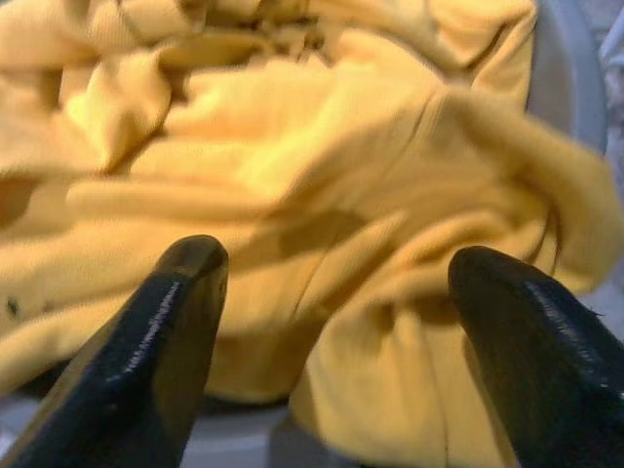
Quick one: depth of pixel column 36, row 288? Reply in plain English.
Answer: 11.1 centimeters or so.
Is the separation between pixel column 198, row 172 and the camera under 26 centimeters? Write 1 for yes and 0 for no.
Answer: 1
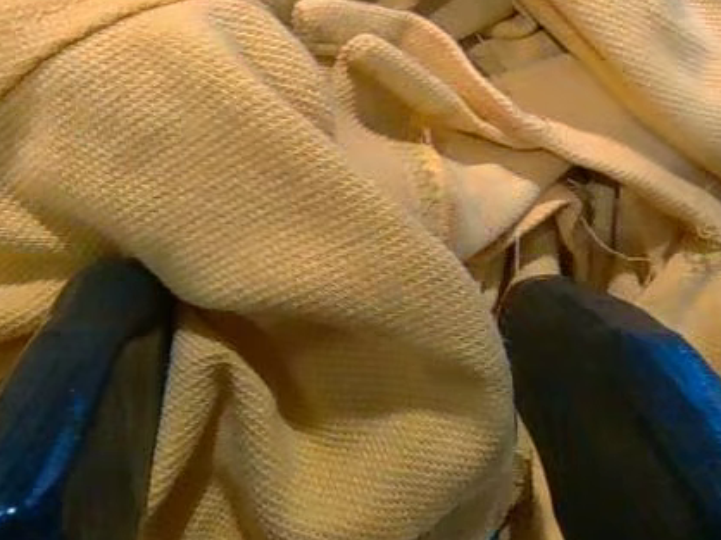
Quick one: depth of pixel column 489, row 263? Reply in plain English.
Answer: 12.8 centimeters or so.
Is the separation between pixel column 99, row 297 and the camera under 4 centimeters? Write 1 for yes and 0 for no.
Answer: 0
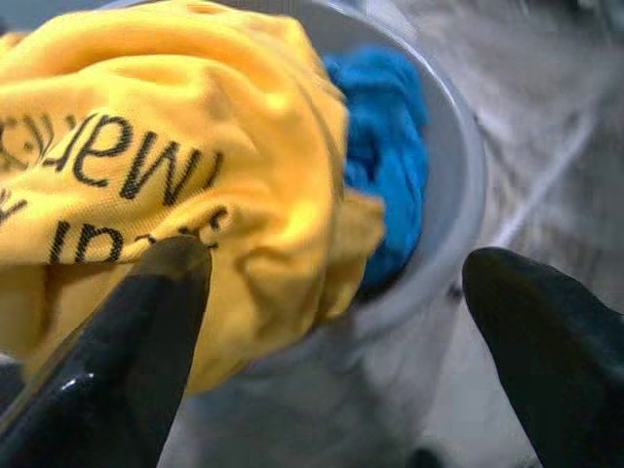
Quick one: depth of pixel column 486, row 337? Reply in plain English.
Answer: 9.2 centimeters or so.
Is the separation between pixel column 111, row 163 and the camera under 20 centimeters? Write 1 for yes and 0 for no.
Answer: 1
